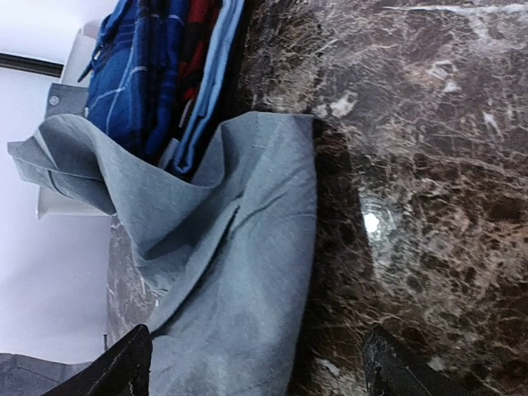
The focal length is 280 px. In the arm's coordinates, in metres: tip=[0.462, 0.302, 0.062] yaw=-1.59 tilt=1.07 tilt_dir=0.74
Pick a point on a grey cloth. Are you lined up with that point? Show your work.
Grey cloth: pixel (223, 241)
Spot straight below the gripper: (335, 323)
Offset right in the picture ≈ -0.069 m
Offset up in the picture ≈ 0.045 m
Picture right, in the arm's axes = (cos(yaw), sin(yaw)) = (cos(-1.59), sin(-1.59)) = (-0.019, -1.000)
Picture up, in the arm's axes = (-sin(yaw), cos(yaw)) = (1.000, -0.019)
Move = offset right · picture right + offset up · picture up = -0.069 · (-0.019, -1.000) + 0.045 · (1.000, -0.019) = (0.046, 0.068) m
Target = tip + move = (0.462, 0.302) + (0.046, 0.068) = (0.508, 0.370) m
Distance to move = √(0.046² + 0.068²) = 0.082 m
Lined up (within 0.02 m)? 0.082 ≥ 0.02, so no
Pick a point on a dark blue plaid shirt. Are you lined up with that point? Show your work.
Dark blue plaid shirt: pixel (134, 62)
Spot straight below the gripper: (335, 323)
Offset right in the picture ≈ -0.085 m
Offset up in the picture ≈ 0.164 m
Picture right, in the arm's axes = (cos(yaw), sin(yaw)) = (cos(-1.59), sin(-1.59)) = (-0.019, -1.000)
Picture up, in the arm's axes = (-sin(yaw), cos(yaw)) = (1.000, -0.019)
Move = offset right · picture right + offset up · picture up = -0.085 · (-0.019, -1.000) + 0.164 · (1.000, -0.019) = (0.166, 0.082) m
Target = tip + move = (0.462, 0.302) + (0.166, 0.082) = (0.628, 0.384) m
Distance to move = √(0.166² + 0.082²) = 0.185 m
Lined up (within 0.02 m)? 0.185 ≥ 0.02, so no
